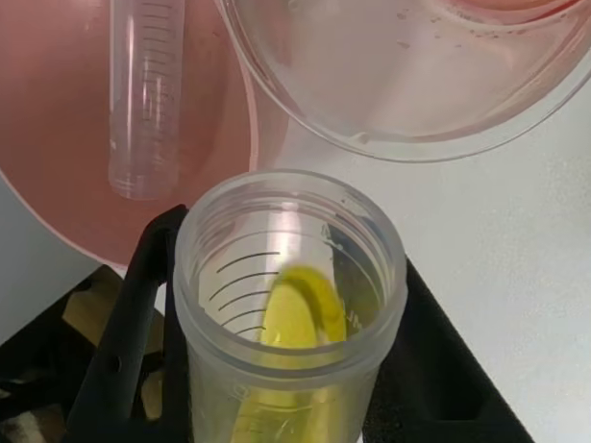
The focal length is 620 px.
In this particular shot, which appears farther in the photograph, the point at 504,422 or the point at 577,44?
the point at 577,44

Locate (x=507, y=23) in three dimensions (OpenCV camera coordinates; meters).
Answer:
(0.070, -0.066, 0.221)

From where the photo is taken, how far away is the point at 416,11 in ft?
0.762

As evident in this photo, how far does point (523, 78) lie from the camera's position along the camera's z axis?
22.8 cm

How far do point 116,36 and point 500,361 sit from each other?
0.710ft

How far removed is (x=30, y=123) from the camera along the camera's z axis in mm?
271

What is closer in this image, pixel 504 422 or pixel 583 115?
pixel 504 422

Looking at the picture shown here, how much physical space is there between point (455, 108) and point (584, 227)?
64 millimetres

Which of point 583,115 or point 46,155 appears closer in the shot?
point 583,115

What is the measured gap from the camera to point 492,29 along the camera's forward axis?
22.4cm

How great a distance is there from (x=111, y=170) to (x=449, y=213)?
14.4cm

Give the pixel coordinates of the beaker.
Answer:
[334, 55]

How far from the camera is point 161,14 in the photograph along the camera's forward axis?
0.788ft

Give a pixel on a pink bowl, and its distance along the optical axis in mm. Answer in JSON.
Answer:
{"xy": [27, 102], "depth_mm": 270}

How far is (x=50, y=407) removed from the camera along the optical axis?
37.47 inches

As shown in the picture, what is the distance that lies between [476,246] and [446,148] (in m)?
0.044

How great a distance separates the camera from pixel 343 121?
27.0 centimetres

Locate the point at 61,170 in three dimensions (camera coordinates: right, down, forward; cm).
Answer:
(-10.8, -2.4, 27.6)

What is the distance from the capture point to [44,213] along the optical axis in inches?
10.46

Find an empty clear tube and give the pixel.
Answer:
(144,64)
